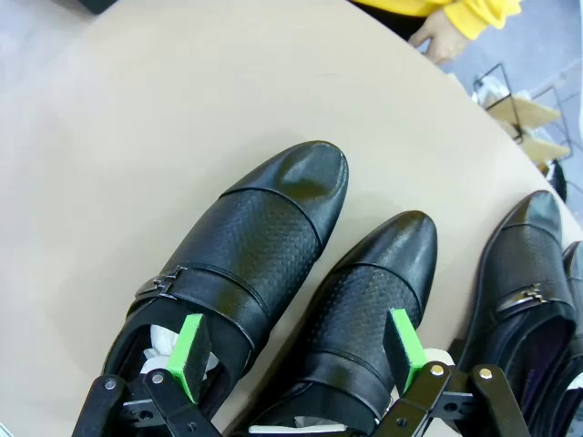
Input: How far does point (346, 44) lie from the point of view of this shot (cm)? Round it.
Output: 31cm
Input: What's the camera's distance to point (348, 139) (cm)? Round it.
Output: 29cm
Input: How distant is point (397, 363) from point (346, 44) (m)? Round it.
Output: 0.31m
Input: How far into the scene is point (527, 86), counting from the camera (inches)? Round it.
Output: 56in
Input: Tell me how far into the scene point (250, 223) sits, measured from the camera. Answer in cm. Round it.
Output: 21cm
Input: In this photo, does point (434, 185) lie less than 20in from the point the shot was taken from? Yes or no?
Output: yes
